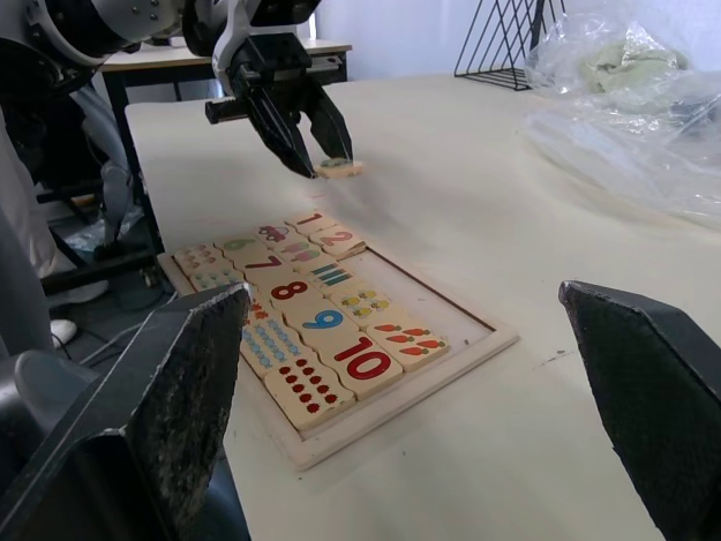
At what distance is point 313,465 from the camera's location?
16.8 cm

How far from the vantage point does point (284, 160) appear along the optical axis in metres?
0.291

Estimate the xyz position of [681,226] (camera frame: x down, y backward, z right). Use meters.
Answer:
(-0.032, -0.324, 0.235)

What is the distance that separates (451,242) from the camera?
316 mm

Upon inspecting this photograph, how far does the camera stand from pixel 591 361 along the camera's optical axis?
0.092 m

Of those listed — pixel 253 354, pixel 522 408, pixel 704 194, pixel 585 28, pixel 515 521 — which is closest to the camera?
pixel 515 521

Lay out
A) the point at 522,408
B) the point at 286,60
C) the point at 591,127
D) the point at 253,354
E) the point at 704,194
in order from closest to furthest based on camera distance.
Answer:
the point at 522,408 → the point at 253,354 → the point at 286,60 → the point at 704,194 → the point at 591,127

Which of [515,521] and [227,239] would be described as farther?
[227,239]

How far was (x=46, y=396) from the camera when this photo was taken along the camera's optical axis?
0.319 meters

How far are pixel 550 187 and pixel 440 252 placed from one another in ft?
0.515

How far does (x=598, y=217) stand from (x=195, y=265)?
0.972 ft

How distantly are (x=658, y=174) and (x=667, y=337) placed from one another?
1.281 ft

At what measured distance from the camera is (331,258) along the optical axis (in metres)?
0.292

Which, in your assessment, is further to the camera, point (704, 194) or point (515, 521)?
point (704, 194)

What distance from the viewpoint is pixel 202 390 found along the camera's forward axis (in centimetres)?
7.5

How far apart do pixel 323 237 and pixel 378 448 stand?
17.3cm

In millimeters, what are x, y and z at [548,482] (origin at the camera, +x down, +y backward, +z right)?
(77, -161, 68)

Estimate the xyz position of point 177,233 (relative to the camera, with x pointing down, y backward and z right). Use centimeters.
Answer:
(-2.8, -34.5, -14.1)

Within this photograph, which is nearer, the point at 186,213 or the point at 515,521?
the point at 515,521

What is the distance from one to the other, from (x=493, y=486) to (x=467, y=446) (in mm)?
18

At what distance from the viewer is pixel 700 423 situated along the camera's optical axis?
62 mm

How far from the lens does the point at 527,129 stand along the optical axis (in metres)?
0.517

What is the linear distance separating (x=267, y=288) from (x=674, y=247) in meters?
0.273
